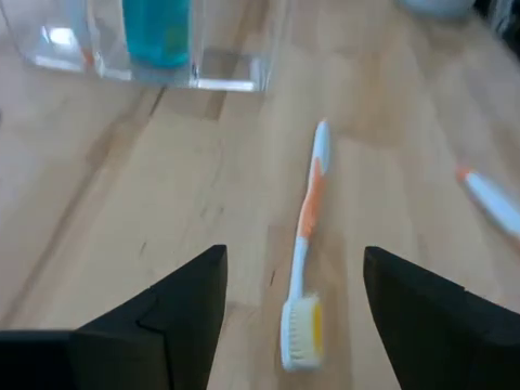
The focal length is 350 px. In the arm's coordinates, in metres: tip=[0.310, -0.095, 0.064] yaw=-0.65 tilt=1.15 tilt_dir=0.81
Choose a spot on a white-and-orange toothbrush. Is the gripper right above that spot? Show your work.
White-and-orange toothbrush: at (505, 211)
Spot straight below the gripper: (253, 340)
Gap right in the image: about 0.163 m
Gap up in the image: about 0.093 m
Image right, in the arm's axes = (cos(yaw), sin(yaw)) = (cos(-0.65), sin(-0.65)) = (0.796, -0.605)
Image up, in the arm's axes = (-sin(yaw), cos(yaw)) = (0.605, 0.796)
Move = gap right * image right + gap up * image up = 0.163 * (0.796, -0.605) + 0.093 * (0.605, 0.796) = (0.186, -0.025) m
New position = tip + move = (0.310, -0.095) + (0.186, -0.025) = (0.496, -0.120) m
Length of the move = sqrt(0.186^2 + (-0.025)^2) = 0.188 m
Lined up (within 0.02 m)? 0.188 >= 0.02, so no
